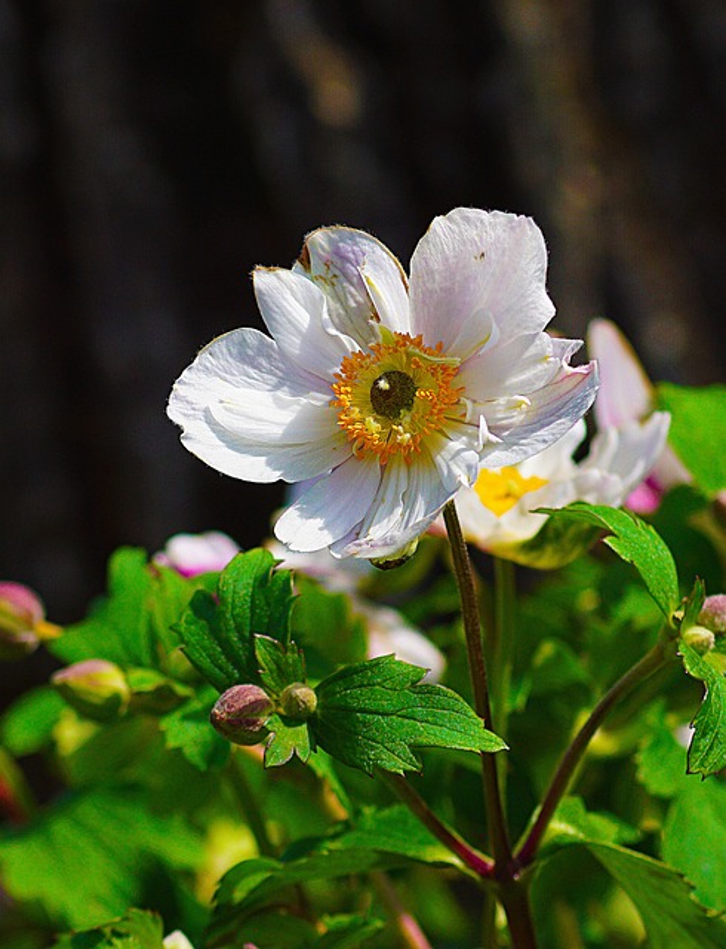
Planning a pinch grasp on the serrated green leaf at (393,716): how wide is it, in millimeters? About 17 mm
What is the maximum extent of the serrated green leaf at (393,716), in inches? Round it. About 1 in
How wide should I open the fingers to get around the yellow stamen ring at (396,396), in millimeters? About 21 mm
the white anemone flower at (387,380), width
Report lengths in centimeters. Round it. About 6 cm
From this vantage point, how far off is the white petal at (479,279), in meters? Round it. About 0.29 m
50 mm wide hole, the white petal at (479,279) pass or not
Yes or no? Yes
